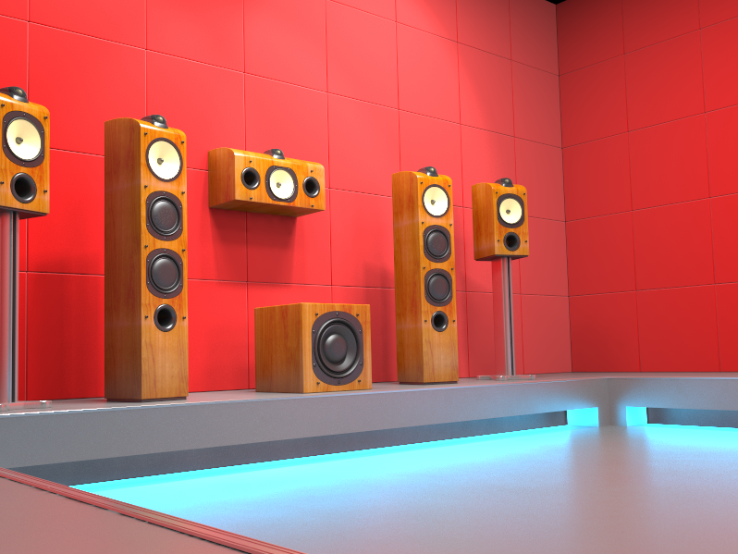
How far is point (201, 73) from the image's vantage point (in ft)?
12.4

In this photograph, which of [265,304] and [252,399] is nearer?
[252,399]

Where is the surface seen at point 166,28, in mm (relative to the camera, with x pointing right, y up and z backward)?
(-901, 1108, -3671)

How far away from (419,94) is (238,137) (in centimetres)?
128

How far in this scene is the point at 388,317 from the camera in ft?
14.4

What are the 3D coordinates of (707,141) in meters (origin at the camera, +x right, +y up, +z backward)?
(1.96, 0.78, -4.77)

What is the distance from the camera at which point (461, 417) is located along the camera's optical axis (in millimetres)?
3543

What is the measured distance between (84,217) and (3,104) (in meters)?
0.80

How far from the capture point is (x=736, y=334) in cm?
459

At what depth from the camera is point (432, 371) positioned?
3836mm

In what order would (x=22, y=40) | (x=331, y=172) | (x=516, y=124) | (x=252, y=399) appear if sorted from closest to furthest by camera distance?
(x=252, y=399)
(x=22, y=40)
(x=331, y=172)
(x=516, y=124)

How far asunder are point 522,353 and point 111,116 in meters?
2.86

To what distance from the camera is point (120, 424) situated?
2546 mm

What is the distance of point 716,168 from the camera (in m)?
4.73

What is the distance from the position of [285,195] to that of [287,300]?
53 cm

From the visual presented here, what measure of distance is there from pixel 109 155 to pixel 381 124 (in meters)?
1.80

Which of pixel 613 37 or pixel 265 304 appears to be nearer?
pixel 265 304

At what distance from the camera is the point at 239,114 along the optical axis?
3.88m

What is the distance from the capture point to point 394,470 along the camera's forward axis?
2.80 meters

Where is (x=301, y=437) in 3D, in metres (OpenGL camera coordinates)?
(-0.25, -0.59, -2.99)

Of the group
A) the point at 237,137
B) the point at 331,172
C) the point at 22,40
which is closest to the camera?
the point at 22,40

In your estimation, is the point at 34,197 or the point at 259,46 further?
the point at 259,46

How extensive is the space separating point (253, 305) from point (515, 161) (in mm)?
2186
